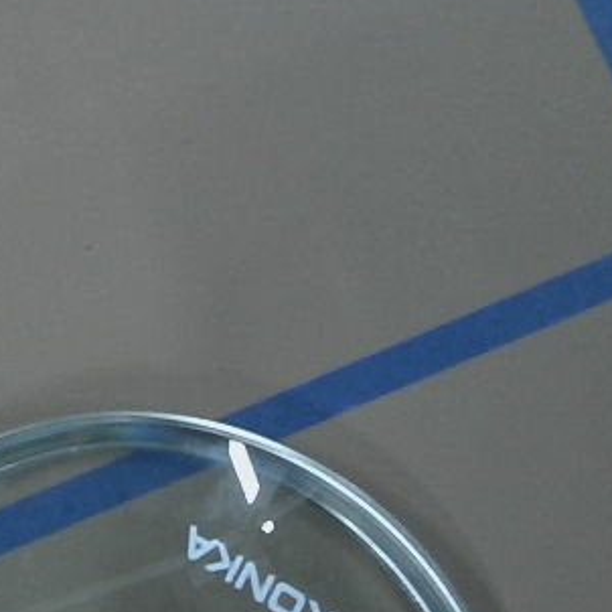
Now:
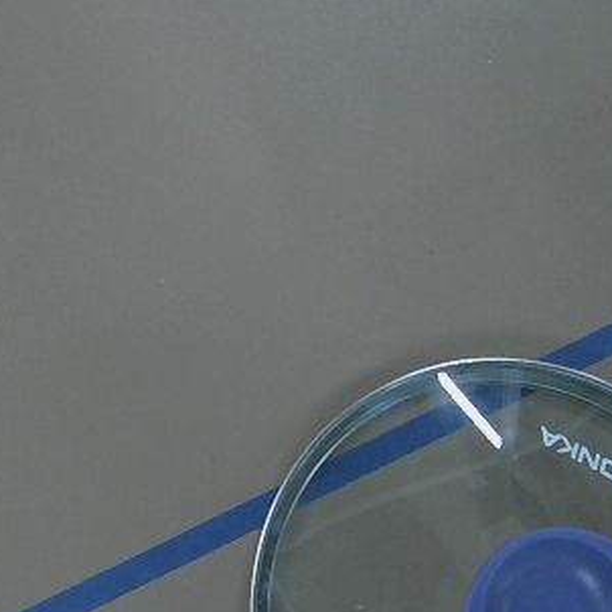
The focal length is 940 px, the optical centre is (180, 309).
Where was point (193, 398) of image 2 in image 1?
out of view
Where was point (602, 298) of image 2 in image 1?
[335, 329]
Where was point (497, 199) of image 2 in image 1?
[191, 171]
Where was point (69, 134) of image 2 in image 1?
out of view
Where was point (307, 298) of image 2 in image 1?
out of view
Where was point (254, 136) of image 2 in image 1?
out of view
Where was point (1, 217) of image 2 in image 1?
out of view
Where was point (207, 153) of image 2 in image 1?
out of view
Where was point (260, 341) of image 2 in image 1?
out of view
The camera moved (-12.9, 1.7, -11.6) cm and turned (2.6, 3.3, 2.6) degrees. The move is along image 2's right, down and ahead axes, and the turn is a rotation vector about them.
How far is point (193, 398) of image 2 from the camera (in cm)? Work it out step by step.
In image 1: out of view, so can't triangulate
Estimated depth ≈ 33.5 cm
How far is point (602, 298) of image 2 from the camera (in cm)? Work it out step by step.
In image 1: (335, 329)
Lens distortion: small
Corrected for the turn = (335, 329) rotated by (-2.6, -3.3, -2.6) degrees = (282, 366)
Disparity in x = 282 - 602 = -320 px
Pixels from centre = 282 - 180 = 102 px
Depth = (focal length × move right - pixels from centre × move ahead) / disparity = (940 × (-12.9) - 102 × (-11.6)) / (-320) = (-12126 - (-1183.2)) / (-320) = -10942.8 / (-320) = 34.2 cm
